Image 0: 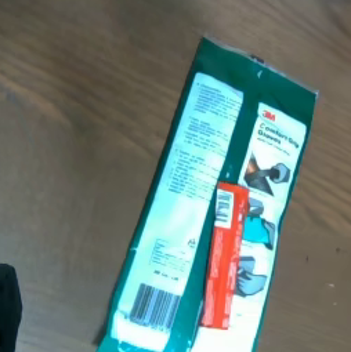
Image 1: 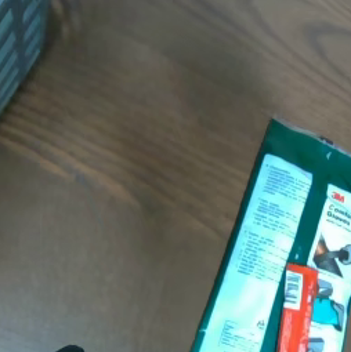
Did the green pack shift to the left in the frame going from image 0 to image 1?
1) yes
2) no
2) no
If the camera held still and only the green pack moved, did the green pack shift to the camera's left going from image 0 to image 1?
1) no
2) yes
1) no
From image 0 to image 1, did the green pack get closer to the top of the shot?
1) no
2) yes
1) no
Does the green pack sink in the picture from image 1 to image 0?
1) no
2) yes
1) no
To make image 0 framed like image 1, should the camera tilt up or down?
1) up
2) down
1) up
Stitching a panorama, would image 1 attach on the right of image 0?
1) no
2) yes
1) no
